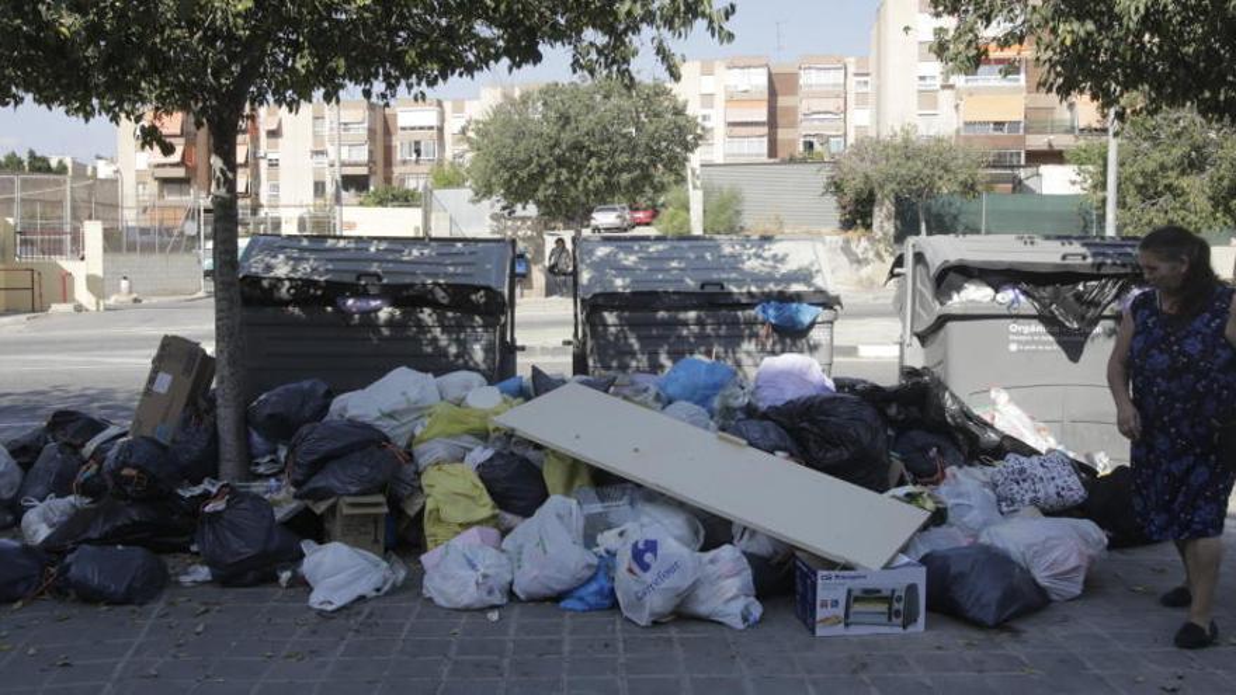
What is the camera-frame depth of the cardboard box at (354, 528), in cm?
480.1
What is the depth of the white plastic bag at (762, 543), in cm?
442.2
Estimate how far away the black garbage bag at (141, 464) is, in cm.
494.5
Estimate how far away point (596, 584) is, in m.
4.34
